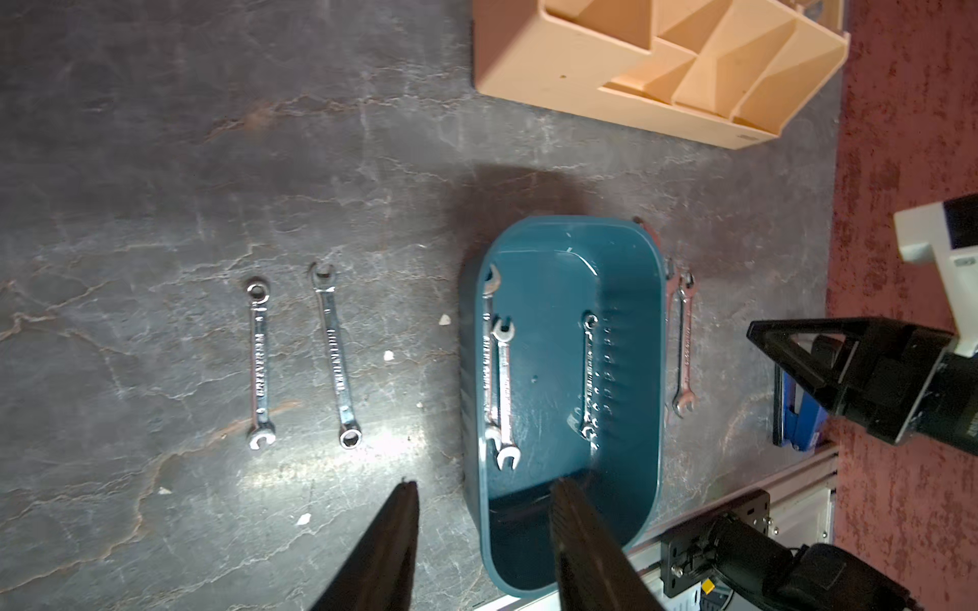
The distance from the gripper fingertips to the silver open-end wrench near (504, 334) is what?
=> 19.2 cm
